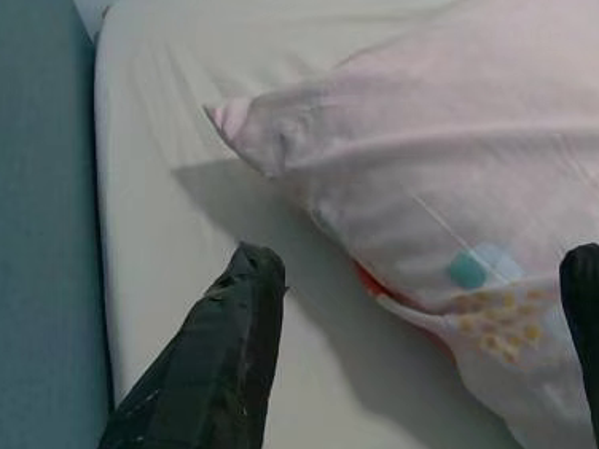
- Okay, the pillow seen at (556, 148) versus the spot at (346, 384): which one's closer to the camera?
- Closer: the pillow seen at (556, 148)
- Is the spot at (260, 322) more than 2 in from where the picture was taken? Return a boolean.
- True
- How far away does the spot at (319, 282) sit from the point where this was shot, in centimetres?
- Depth: 52.0 cm.
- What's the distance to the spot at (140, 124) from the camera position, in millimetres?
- Estimated at 699 mm.
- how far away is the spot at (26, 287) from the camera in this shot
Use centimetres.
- Looks like 42.3 cm.
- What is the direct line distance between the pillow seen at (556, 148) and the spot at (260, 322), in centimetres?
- That's roughly 32.2 cm.
